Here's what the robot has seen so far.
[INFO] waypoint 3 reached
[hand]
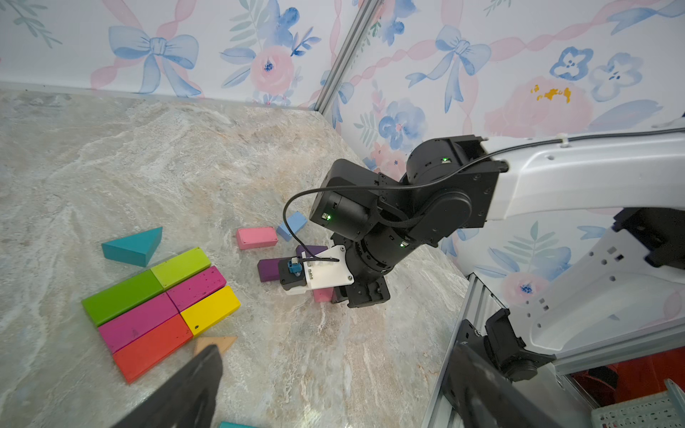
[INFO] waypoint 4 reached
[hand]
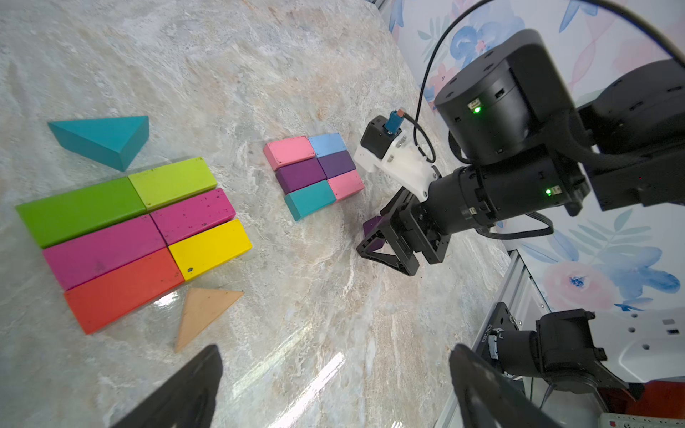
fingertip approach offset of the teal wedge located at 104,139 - 12 centimetres.
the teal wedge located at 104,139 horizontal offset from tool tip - Left 17 centimetres.
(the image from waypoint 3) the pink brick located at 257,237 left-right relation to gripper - Left.
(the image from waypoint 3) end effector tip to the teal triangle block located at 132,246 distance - 29 centimetres.
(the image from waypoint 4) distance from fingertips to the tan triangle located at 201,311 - 13 centimetres.
